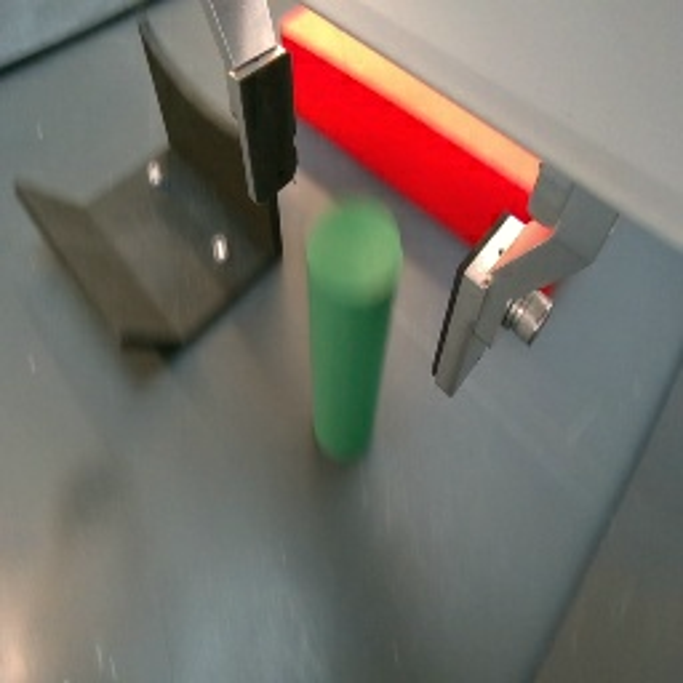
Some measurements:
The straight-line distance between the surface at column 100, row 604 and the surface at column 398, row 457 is 146 millimeters.
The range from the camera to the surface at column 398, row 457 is 213 millimeters.
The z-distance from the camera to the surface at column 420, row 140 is 262 millimeters.
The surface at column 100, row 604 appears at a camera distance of 182 millimeters.
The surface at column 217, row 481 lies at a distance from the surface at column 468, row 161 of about 194 millimeters.
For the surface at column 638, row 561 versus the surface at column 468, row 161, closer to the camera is the surface at column 638, row 561.
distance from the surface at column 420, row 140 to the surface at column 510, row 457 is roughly 153 millimeters
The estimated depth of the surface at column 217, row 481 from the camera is 206 millimeters.
